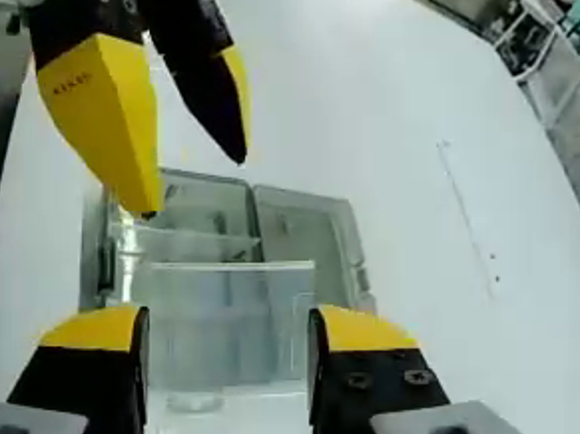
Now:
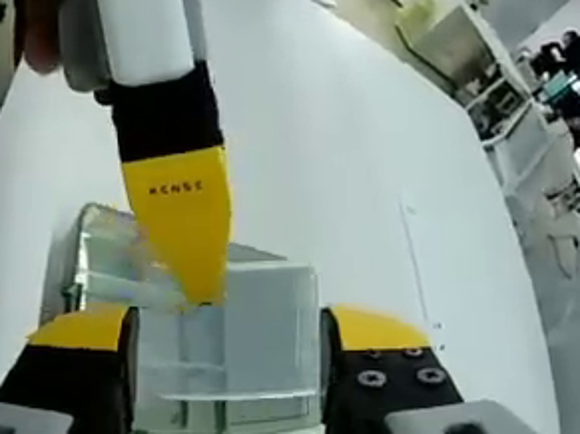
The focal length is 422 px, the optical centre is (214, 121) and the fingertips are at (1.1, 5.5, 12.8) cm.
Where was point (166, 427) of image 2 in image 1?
[216, 381]
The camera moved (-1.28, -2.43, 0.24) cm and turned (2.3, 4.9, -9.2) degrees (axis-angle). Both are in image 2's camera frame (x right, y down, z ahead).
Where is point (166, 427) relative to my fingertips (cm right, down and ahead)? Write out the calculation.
Same point in image 1: (216, 381)
Lens distortion: too large to triangulate
Estimated depth ≈ 22.0 cm
Right of the camera ≈ -3.1 cm
Down from the camera ≈ 20.0 cm
Offset = (right, down, depth) - fingertips = (-3.1, 20.0, 22.0) - (1.1, 5.5, 12.8) = (-4.2, 14.5, 9.2) cm
Between the fingers? no
